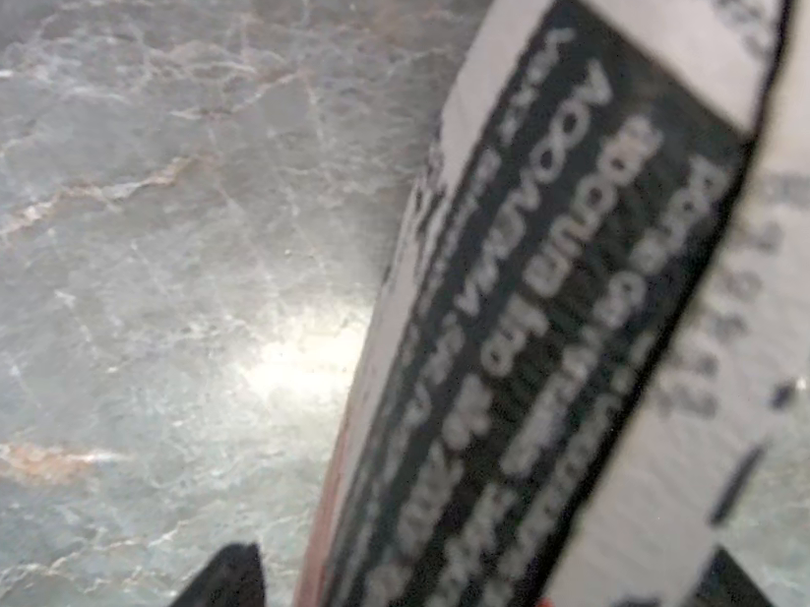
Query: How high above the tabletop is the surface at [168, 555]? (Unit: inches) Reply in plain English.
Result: Relative to the tabletop, the height of the surface at [168, 555] is 0.0 inches.
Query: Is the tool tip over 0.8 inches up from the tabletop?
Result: yep
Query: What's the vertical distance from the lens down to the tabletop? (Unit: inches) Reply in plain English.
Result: The lens's height over the tabletop is 4.0 inches.
